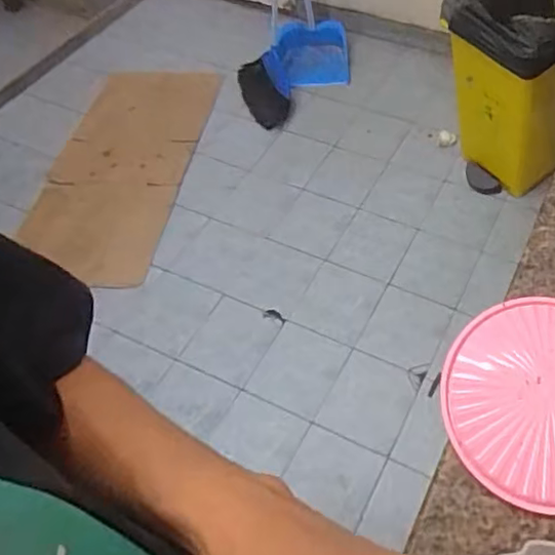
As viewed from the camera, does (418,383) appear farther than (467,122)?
No

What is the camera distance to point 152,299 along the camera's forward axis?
1.836 m

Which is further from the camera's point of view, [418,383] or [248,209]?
[248,209]

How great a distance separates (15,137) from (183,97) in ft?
1.766

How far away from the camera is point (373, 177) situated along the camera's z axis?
1897 mm

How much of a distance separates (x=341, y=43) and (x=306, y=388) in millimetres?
1292

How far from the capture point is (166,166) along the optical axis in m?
2.077

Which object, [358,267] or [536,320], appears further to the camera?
[358,267]

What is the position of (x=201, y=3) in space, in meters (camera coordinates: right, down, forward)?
(-0.318, -1.136, 2.513)

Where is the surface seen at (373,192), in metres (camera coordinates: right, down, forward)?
(0.291, -0.265, 1.857)

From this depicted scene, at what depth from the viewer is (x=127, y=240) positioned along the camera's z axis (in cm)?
195.6

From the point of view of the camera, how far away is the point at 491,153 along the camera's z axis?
5.642 ft

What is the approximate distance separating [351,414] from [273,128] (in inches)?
39.45

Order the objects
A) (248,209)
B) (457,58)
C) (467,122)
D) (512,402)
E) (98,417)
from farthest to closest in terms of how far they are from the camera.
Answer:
(248,209) > (467,122) > (457,58) > (512,402) > (98,417)

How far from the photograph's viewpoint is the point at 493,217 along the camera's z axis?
5.654 feet

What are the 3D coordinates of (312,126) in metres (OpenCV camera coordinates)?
(0.111, -0.509, 2.025)

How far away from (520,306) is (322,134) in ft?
4.705

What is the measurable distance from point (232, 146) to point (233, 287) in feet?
1.687

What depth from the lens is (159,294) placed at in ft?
6.039

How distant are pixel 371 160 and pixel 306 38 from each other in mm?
613

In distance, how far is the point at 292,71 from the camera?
7.266 ft

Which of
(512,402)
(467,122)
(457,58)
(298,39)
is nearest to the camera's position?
(512,402)

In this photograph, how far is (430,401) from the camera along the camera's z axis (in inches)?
59.13
